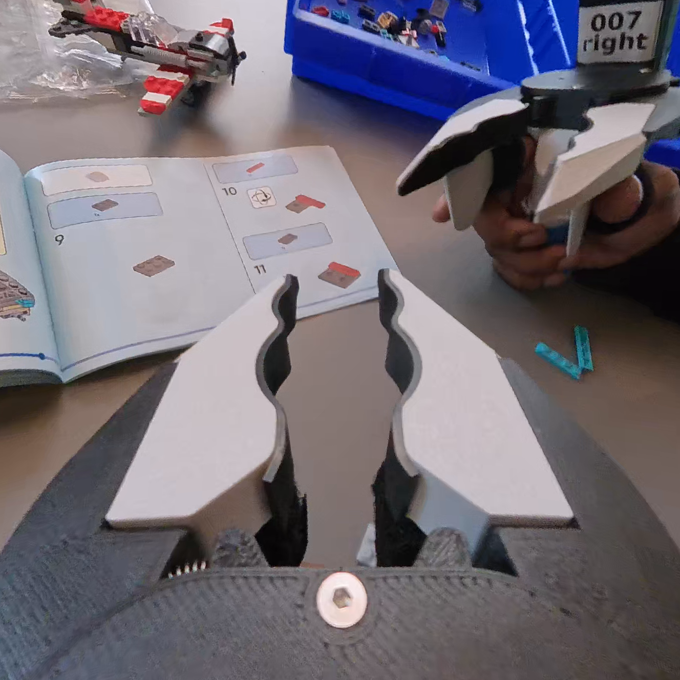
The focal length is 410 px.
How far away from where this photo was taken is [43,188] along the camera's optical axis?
220 millimetres

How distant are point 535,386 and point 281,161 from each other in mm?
250

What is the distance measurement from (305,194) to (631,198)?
184 millimetres

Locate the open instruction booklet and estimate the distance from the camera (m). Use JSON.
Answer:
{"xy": [115, 245], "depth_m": 0.218}

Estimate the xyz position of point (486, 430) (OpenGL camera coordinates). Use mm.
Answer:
(27, -17, -78)

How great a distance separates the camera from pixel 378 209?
28.8 centimetres

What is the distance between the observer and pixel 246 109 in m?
0.294

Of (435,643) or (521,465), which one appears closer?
(435,643)

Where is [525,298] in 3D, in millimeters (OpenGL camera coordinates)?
(131, 30, -290)

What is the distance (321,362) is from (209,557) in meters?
0.164

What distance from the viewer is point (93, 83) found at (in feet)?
0.865

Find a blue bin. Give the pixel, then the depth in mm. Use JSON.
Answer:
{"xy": [407, 6], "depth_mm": 410}

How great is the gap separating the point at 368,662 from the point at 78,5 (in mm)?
367

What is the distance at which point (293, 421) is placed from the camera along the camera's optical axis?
213mm

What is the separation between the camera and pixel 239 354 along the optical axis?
9.6cm

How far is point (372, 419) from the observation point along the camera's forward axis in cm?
22.4

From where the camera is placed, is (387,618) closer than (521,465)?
Yes

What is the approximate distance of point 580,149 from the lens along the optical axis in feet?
0.514
